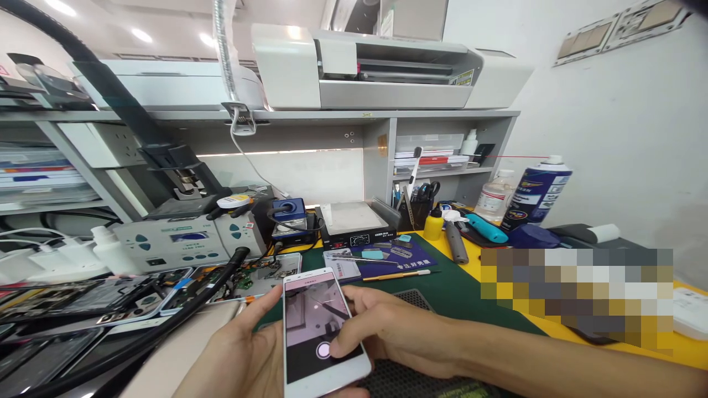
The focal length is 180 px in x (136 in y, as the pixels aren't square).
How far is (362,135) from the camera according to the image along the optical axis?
1.689ft

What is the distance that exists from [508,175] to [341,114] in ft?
1.429

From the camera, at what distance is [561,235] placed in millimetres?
331

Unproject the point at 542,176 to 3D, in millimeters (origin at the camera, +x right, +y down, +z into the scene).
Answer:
(365, -58, 337)

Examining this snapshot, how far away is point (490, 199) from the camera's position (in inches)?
17.85

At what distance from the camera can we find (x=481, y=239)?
0.382m

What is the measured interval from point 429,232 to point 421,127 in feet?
1.214

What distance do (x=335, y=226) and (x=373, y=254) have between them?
0.358ft

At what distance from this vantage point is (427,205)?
0.418 meters

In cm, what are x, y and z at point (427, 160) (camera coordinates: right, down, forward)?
(17.9, -11.9, 41.4)

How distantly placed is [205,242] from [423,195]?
0.424 m

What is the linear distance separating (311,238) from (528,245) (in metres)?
0.431

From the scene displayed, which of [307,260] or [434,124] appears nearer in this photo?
[307,260]

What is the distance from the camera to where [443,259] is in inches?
13.04

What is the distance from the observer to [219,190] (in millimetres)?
353

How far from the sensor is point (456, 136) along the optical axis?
42.0cm

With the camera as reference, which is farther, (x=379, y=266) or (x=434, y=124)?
(x=434, y=124)

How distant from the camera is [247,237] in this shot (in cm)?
31.4

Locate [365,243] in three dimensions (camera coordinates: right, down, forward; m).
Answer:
(0.031, 0.125, 0.372)

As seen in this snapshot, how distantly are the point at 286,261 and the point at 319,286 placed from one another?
5.61 inches
